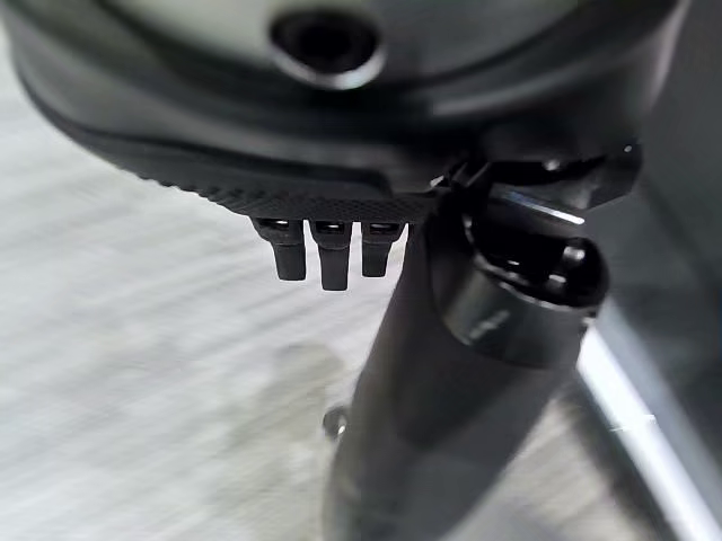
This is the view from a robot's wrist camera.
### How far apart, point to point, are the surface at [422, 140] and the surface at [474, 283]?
3.3 cm

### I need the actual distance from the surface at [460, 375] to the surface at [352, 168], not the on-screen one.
5.4 cm

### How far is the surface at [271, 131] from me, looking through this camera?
5.5 cm

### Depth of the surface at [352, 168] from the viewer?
6.1 cm

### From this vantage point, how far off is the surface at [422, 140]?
5.7 cm

